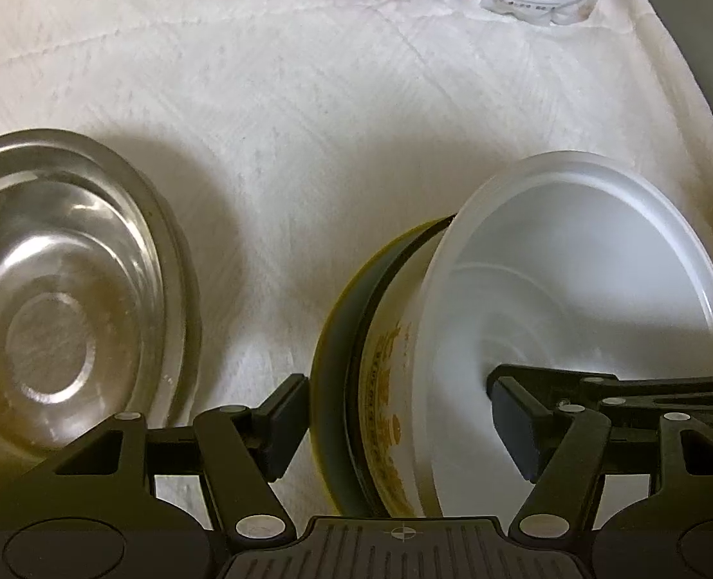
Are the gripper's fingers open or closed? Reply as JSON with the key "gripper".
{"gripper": "open"}
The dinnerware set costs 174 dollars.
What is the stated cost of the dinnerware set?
174 dollars
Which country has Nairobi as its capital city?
Nairobi is the capital of Kenya.
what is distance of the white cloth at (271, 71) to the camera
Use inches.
Around 10.6 inches
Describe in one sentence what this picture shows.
A black two-fingered gripper has its fingers on either side of the wall of some tilted, nested bowls, with a shiny metal bowl to the left, all on a white cloth.
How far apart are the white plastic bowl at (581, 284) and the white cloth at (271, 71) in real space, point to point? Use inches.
Around 8.5 inches
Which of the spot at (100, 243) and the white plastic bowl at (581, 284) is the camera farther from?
The spot at (100, 243)
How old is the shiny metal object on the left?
I can't tell its age from the photo.
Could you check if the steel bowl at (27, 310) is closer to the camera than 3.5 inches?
No
